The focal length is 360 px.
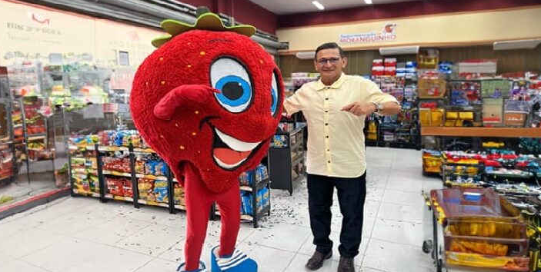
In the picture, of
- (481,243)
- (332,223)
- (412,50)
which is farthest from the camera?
(412,50)

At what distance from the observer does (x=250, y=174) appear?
11.2 ft

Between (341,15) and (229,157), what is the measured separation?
7.89 meters

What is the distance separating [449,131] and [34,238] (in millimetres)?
5093

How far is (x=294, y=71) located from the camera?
9490 millimetres

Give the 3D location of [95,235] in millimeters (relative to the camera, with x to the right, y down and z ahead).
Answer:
(-1620, 920, 3277)

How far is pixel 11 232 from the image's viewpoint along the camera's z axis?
11.1 ft

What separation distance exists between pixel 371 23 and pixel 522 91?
4141 millimetres

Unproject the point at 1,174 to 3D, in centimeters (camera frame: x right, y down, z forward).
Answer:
(-309, 44, 407)

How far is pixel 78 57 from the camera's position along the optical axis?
4488 mm

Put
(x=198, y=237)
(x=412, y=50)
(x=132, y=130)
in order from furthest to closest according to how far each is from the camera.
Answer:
(x=412, y=50) > (x=132, y=130) > (x=198, y=237)

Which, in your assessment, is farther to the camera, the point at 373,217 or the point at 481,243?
the point at 373,217

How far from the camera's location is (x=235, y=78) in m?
1.75

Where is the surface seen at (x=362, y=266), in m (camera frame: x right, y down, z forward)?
(0.68, 0.97, 2.68)

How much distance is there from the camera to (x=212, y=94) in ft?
5.51

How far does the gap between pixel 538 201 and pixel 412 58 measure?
19.8 ft

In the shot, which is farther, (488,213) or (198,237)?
(488,213)

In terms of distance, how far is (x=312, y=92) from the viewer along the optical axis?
2.45 metres

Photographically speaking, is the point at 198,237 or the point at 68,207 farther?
the point at 68,207

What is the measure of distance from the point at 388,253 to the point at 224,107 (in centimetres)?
197

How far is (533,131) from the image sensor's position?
468 centimetres

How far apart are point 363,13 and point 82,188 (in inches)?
283

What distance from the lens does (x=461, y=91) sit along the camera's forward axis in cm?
541
